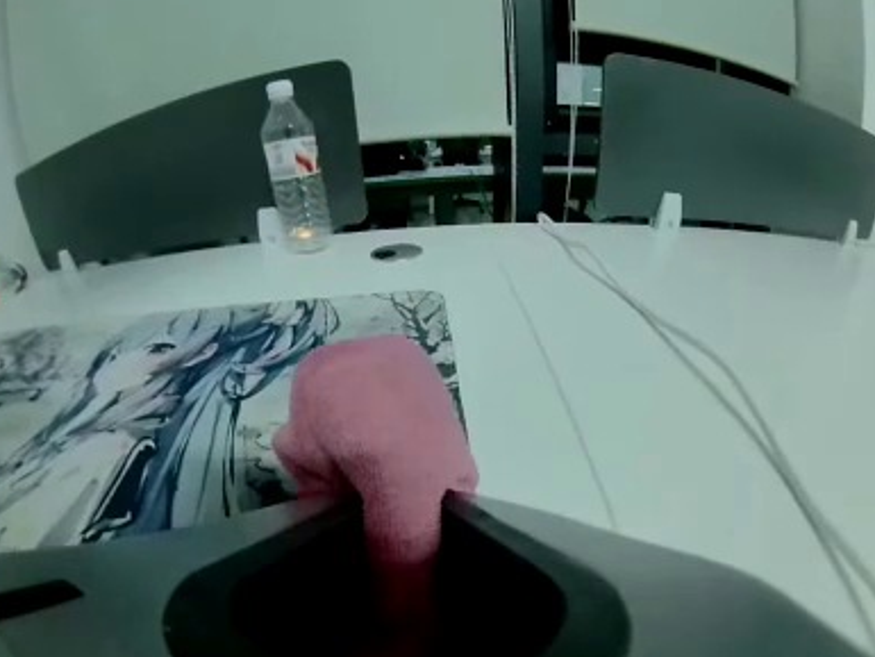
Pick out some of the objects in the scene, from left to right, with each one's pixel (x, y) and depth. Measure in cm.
dark gray chair: [189, 171], 48.5 cm
clear plastic water bottle: [289, 144], 39.5 cm

